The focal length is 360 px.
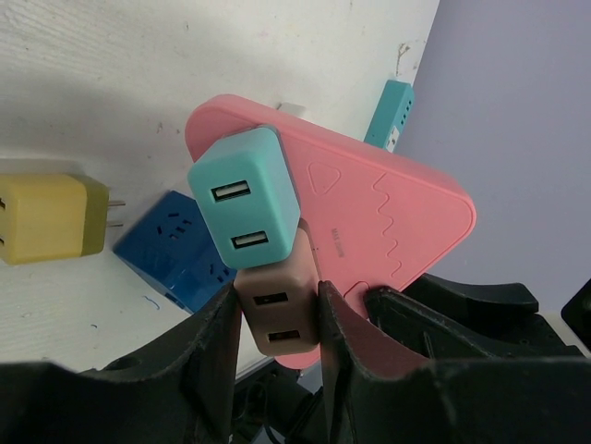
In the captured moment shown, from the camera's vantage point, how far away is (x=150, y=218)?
0.242 metres

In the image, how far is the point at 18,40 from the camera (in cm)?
16.1

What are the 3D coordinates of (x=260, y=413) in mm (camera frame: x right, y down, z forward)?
(-52, 240, 455)

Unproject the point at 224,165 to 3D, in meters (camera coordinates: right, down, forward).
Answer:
(-0.023, -0.018, 0.110)

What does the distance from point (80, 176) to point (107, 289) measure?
0.084 meters

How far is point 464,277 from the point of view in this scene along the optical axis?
24.63 inches

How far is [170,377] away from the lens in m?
0.062

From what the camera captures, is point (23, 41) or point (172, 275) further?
point (172, 275)

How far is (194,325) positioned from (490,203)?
615 mm

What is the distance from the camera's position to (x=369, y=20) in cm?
41.0

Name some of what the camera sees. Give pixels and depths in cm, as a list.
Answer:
- teal plug (245, 200): 11.5 cm
- tan plug (276, 323): 13.4 cm

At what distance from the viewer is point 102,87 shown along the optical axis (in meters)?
0.196

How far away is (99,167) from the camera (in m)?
0.210

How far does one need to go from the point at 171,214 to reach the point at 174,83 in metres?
0.085

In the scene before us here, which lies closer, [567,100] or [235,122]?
[235,122]

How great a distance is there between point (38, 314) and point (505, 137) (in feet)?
2.122

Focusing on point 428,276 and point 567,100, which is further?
point 567,100

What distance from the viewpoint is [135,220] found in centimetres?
24.3
